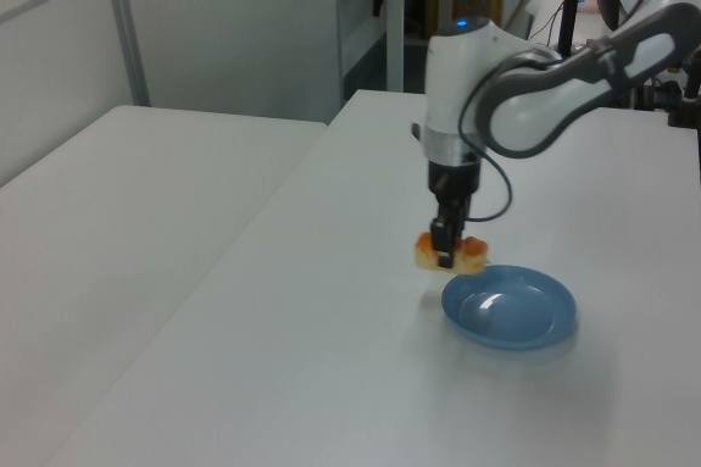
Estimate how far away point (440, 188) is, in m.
1.046
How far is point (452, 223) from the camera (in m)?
1.085
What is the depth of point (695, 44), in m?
0.795
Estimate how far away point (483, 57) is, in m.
0.928
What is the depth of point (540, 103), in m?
0.845
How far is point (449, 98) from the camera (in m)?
0.955
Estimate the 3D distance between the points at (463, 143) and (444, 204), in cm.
10.1
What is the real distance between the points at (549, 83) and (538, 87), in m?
0.012
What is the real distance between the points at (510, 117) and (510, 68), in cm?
7.8
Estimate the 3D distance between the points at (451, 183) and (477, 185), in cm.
4.3
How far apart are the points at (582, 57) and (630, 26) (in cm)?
5.7
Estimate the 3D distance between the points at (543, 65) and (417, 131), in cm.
21.9
